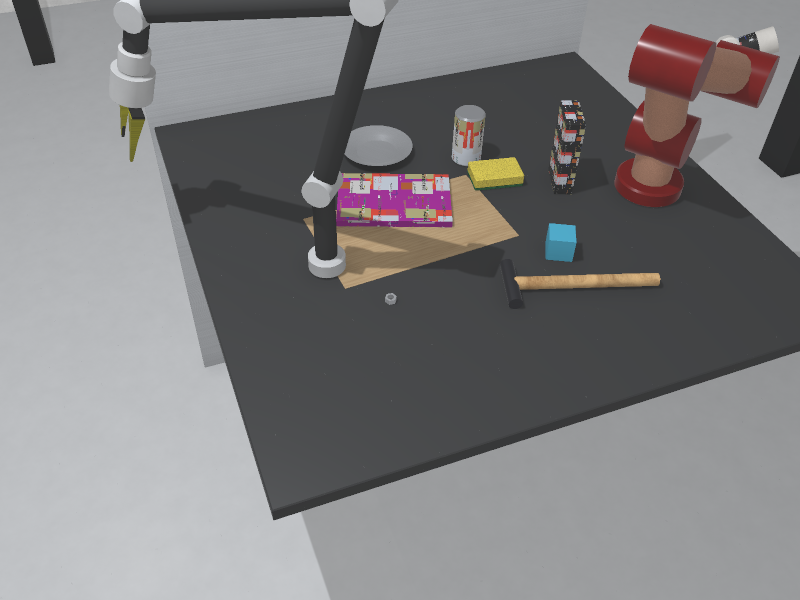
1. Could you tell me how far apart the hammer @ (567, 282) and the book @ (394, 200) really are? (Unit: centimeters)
about 41cm
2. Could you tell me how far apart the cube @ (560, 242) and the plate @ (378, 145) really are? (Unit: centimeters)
about 53cm
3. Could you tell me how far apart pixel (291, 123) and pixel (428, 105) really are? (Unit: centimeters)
about 34cm
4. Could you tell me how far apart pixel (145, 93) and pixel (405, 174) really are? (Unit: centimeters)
about 58cm
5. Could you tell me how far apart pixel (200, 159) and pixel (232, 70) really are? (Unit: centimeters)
about 23cm
